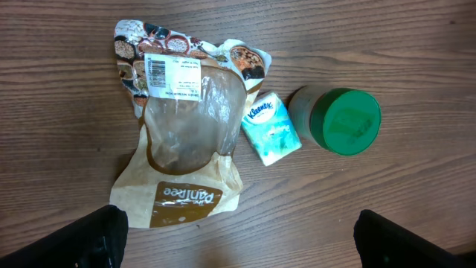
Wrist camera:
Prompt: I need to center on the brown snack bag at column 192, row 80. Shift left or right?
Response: left

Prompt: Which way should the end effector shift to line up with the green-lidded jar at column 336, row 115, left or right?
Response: right

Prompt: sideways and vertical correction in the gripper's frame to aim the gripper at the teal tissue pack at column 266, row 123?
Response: 3.1 cm to the right, 3.7 cm down

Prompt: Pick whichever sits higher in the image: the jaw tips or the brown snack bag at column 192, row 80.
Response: the brown snack bag at column 192, row 80

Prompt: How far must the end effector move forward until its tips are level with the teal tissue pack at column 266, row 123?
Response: ~18.0 cm

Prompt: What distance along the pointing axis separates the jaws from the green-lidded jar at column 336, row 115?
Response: ~14.3 cm

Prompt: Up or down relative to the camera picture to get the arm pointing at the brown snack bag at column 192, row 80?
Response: up

